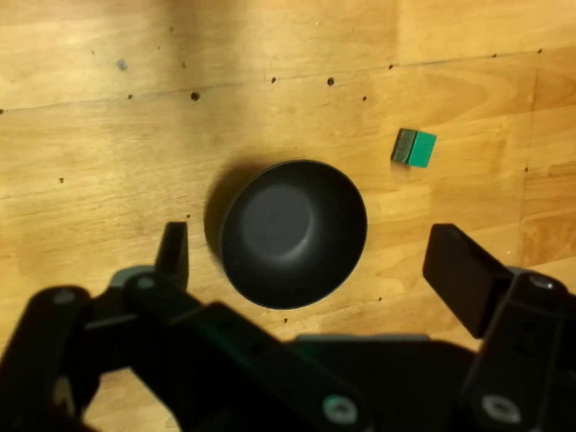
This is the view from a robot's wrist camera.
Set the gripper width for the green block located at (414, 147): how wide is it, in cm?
I'd estimate 4.5 cm.

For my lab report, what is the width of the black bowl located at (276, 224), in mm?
About 170 mm across.

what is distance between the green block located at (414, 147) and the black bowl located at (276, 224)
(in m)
That's roughly 0.186 m.

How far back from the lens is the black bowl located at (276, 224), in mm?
Somewhere near 522 mm.

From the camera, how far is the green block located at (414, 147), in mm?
The green block located at (414, 147) sits about 519 mm away.

